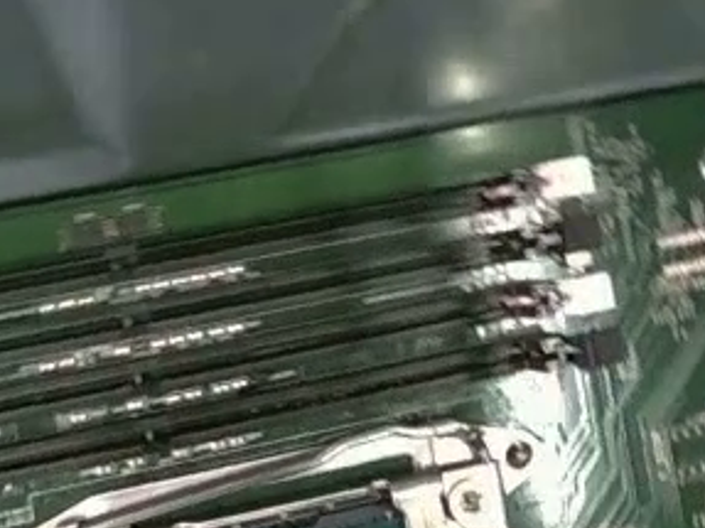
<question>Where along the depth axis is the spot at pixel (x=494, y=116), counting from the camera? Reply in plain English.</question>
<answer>About 18.4 centimetres.</answer>
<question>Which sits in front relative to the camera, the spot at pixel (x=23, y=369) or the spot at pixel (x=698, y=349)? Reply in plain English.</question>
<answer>the spot at pixel (x=23, y=369)</answer>
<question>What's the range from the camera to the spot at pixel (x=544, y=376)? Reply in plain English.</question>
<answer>Estimated at 18.8 centimetres.</answer>
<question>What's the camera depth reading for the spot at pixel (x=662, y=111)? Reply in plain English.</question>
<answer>It's about 19.5 centimetres away.</answer>
